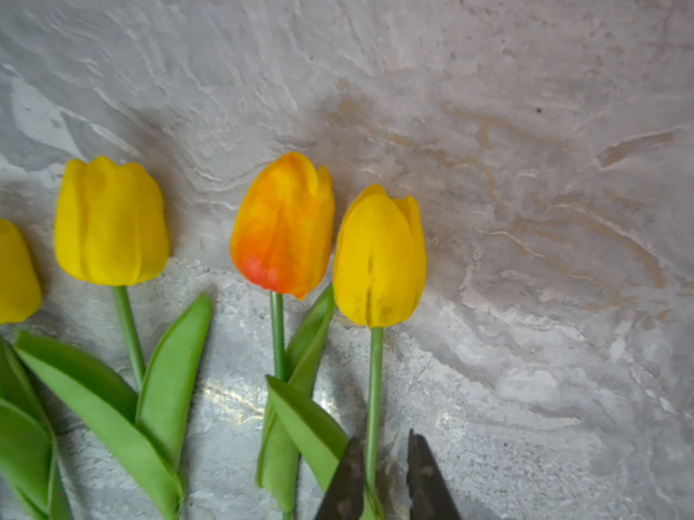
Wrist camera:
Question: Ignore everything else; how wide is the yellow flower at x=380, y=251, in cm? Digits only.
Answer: 3.0

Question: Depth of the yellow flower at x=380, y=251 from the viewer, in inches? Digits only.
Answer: 4.0

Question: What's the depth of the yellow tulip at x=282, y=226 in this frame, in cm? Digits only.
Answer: 10.1

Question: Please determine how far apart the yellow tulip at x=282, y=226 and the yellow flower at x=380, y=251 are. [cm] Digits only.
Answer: 3.2

